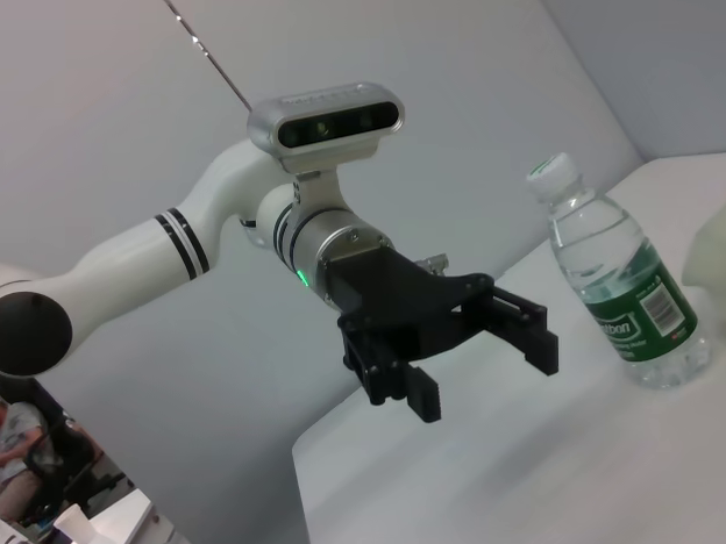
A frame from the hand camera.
[request] What's farther from the viewpoint: the spot at pixel (675, 392) or the spot at pixel (191, 292)? Return JSON.
[reply] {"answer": "spot at pixel (191, 292)"}
[request] What's farther from the viewpoint: the spot at pixel (484, 465) or the spot at pixel (522, 521)? Return JSON.
[reply] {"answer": "spot at pixel (484, 465)"}
[request] What's farther from the viewpoint: the bottle at (619, 281) or the spot at pixel (440, 27)? Return JSON.
[reply] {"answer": "spot at pixel (440, 27)"}
[request] What's farther from the viewpoint: the spot at pixel (573, 234) or the spot at pixel (331, 429)? Return JSON.
[reply] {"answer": "spot at pixel (331, 429)"}
